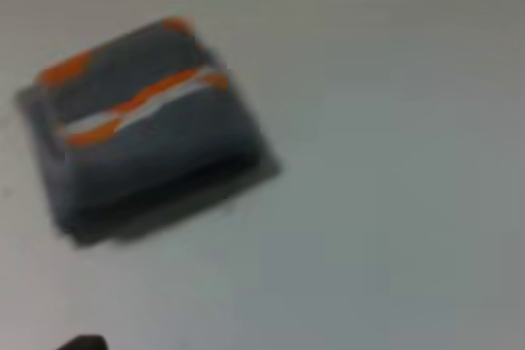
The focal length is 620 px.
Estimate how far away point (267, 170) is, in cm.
51.2
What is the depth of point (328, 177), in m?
0.51
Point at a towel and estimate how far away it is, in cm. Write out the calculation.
Position in the image: (142, 128)
Edges: (37, 156), (228, 81)
Apparent size = √((228 − 37)² + (156 − 81)²) = 205 px
Actual size ≈ 16.7 cm
Depth = focal length × actual size / apparent size = 620 × 16.7 / 205 = 50.5 cm
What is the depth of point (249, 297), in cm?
44.7
